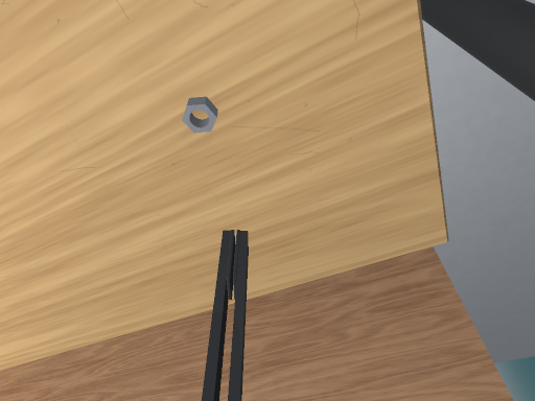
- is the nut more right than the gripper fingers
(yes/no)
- no
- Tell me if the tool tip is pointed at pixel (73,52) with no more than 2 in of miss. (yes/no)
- no
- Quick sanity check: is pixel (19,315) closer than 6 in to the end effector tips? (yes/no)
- no
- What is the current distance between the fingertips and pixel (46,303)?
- 10.5 in
